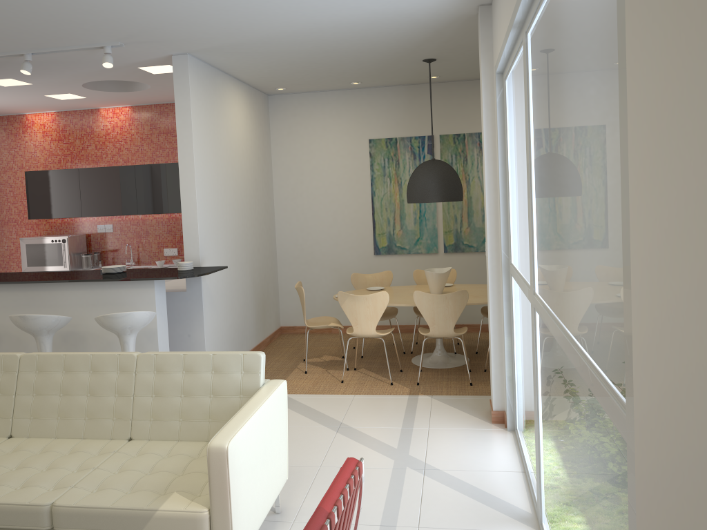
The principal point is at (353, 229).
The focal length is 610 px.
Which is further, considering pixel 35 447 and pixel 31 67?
pixel 31 67

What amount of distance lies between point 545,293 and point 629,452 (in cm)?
161

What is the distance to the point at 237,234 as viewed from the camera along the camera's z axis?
675 centimetres

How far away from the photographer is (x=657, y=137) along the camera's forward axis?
1.00 m

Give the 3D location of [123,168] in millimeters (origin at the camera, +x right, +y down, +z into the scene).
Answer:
(-3042, -798, 8099)

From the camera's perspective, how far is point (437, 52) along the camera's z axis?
6095mm

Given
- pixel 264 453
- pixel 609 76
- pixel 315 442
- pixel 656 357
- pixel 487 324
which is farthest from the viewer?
pixel 487 324

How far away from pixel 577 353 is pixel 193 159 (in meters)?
4.42

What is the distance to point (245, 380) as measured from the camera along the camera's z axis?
353cm

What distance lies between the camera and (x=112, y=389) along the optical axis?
12.0 ft

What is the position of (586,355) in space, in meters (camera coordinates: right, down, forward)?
(0.74, 0.40, 1.93)

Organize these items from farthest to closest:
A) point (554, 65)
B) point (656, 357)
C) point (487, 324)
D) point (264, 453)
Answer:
1. point (487, 324)
2. point (264, 453)
3. point (554, 65)
4. point (656, 357)

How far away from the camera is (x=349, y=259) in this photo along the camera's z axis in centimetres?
804

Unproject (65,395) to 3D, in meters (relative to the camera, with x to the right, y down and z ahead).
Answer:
(-1.74, 1.01, 3.70)

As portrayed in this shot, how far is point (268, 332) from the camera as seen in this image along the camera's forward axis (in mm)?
7695

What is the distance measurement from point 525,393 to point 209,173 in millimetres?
3690

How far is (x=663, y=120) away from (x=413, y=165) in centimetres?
687

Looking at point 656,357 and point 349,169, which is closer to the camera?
point 656,357

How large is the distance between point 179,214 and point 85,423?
4994 mm

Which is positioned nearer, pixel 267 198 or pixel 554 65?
pixel 554 65

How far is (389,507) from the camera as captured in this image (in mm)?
3540

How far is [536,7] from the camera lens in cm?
267

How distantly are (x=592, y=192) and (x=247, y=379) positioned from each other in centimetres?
239
